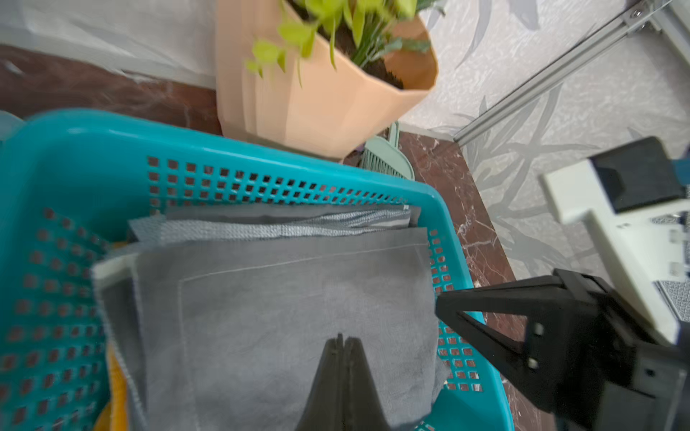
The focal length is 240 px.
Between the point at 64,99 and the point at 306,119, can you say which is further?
the point at 64,99

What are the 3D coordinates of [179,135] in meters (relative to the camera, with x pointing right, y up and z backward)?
(-0.106, 0.048, -0.156)

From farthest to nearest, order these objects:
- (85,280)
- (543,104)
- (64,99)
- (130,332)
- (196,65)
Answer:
(543,104) > (196,65) > (64,99) > (85,280) > (130,332)

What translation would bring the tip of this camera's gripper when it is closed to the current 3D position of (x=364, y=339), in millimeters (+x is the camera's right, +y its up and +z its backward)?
(20, -61, -133)

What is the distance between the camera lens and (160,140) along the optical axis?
14.9cm

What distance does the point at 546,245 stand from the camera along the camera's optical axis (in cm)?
58.6

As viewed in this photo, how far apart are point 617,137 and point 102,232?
80.6cm

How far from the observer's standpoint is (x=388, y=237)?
272 millimetres

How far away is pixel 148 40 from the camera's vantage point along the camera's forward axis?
0.271 m

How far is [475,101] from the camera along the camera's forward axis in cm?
59.1

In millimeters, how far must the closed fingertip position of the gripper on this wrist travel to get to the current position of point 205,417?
116

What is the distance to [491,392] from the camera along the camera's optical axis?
0.241 metres

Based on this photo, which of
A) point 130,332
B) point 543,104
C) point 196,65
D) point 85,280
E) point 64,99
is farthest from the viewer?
point 543,104

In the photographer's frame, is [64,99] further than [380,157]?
No

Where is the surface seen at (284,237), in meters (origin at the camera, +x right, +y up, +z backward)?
(-0.050, -0.019, -0.205)

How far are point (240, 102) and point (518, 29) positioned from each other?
504 mm

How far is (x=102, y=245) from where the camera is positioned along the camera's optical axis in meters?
0.174

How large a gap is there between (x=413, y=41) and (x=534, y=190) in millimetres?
549

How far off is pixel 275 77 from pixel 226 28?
5.7 centimetres

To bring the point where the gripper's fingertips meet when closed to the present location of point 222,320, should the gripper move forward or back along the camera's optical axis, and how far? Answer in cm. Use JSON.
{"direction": "forward", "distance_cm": 6.9}

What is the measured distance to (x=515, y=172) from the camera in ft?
2.061

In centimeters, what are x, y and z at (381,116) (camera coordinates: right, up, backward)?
(3.1, 7.6, -19.9)

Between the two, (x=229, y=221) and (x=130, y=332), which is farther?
(x=229, y=221)

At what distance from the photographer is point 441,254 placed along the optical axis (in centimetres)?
30.1

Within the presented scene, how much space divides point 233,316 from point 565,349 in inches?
8.18

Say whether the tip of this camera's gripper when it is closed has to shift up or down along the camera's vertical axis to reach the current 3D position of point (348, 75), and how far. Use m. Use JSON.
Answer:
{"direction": "up", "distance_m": 0.132}

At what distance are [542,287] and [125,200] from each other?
0.297 metres
